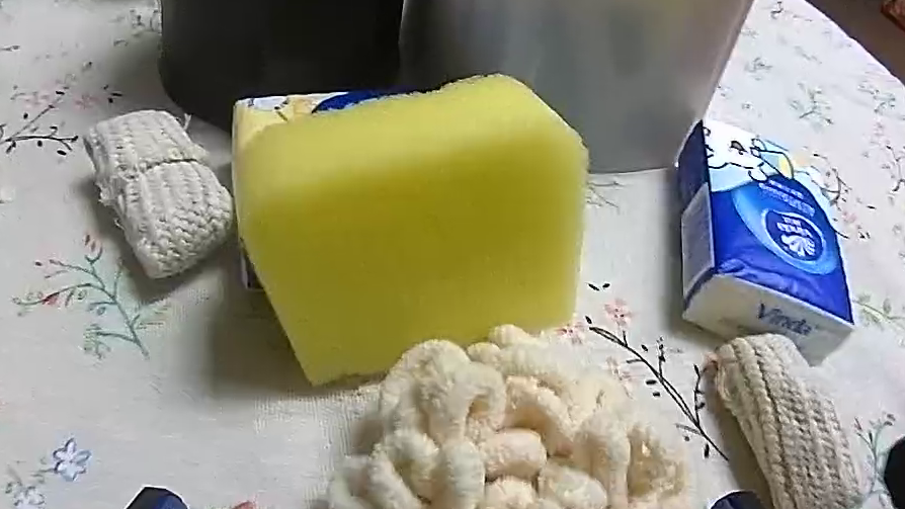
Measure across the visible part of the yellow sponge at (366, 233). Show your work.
Actual size ≈ 6.6 cm
Edge pixels: (239, 247), (584, 211)
Apparent size = √((584 - 239)² + (247 - 211)²) = 347 px
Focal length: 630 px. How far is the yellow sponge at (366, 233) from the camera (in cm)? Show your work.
Distance = focal length · actual size / apparent size = 630 · 6.6 / 347 = 12.0 cm
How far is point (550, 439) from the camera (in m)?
0.114
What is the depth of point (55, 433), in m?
0.123
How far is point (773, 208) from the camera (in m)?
0.171
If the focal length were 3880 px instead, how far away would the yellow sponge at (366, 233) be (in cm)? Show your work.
Distance = focal length · actual size / apparent size = 3880 · 6.6 / 347 = 73.8 cm
